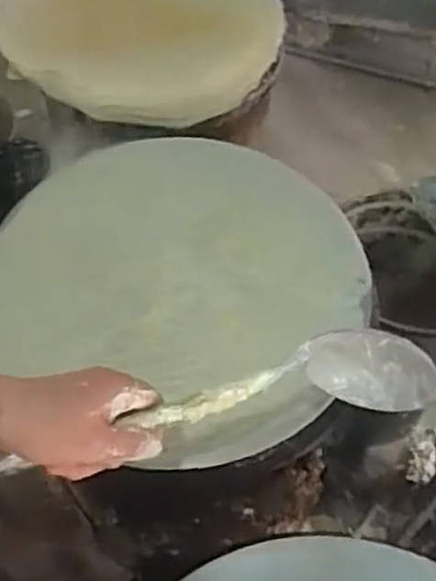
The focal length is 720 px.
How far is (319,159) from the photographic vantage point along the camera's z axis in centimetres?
201.5

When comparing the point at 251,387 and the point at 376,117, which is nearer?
the point at 251,387

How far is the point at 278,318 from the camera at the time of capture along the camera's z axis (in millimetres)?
706

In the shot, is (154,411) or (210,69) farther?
(210,69)

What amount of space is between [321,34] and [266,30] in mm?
1273

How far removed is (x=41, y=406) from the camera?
1.487 ft

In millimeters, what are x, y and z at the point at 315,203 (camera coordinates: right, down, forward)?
(104, -97, 800)

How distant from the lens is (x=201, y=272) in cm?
73.8

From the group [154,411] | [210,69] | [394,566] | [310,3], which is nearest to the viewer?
[154,411]

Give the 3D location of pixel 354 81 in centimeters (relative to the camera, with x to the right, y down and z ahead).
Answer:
(40.6, -63.2, 218.9)

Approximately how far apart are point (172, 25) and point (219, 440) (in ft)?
2.19

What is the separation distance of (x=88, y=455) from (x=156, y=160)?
452 mm

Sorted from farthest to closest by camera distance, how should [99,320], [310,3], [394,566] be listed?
[310,3], [99,320], [394,566]

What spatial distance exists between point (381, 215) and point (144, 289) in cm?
74.3

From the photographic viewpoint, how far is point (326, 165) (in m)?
2.01

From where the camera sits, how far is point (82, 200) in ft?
2.57

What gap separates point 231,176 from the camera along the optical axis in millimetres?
823

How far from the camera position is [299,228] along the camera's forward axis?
778 mm

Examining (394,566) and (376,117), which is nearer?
(394,566)

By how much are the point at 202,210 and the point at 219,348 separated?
0.566 feet

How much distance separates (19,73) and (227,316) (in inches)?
19.48

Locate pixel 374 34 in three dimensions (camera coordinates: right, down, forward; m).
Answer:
(0.466, -0.771, 2.181)

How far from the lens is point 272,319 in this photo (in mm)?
706
